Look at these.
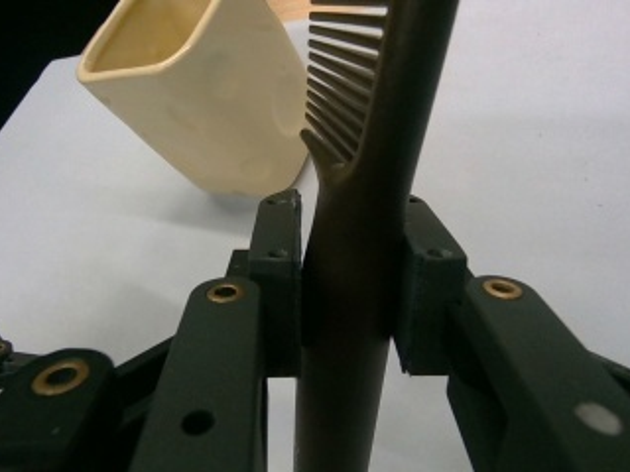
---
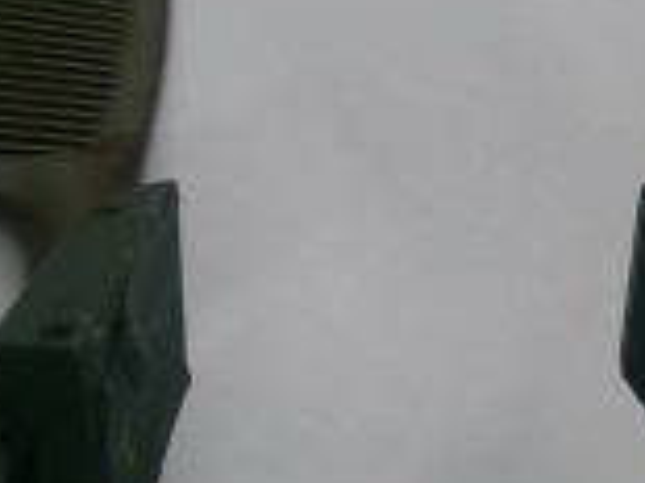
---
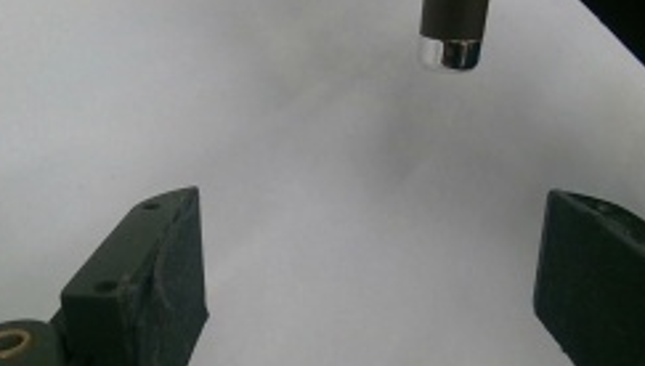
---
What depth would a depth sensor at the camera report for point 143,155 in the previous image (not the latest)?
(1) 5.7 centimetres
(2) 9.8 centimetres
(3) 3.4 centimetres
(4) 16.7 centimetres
4

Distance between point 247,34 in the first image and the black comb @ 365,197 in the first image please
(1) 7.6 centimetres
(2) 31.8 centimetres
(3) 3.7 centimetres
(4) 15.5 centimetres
4

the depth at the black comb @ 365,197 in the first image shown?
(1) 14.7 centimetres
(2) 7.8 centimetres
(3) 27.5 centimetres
2

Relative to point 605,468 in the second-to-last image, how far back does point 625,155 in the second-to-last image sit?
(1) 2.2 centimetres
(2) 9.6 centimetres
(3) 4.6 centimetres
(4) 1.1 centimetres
3

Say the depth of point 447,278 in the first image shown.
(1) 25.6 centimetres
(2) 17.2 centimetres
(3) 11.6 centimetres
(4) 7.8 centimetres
4

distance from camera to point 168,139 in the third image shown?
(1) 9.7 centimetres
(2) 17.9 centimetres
2

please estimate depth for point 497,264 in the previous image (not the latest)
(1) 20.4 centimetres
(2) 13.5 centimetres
1

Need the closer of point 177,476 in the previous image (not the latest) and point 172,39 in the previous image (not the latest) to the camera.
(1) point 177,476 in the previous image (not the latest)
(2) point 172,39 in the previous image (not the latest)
1

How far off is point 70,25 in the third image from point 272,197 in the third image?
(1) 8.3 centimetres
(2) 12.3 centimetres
1

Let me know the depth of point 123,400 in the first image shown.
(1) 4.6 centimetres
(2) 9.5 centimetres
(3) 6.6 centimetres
3

